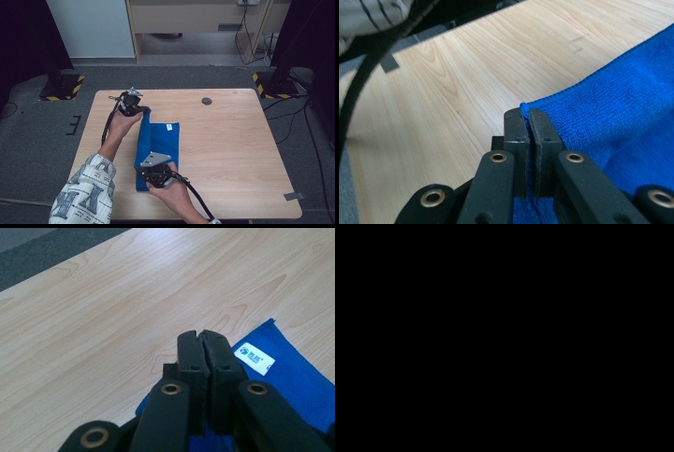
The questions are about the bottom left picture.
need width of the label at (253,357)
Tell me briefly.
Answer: The label at (253,357): about 2.0 centimetres.
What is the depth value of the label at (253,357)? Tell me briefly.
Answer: It's 23.0 centimetres away.
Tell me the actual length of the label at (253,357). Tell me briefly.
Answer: It measures roughly 3.4 centimetres.
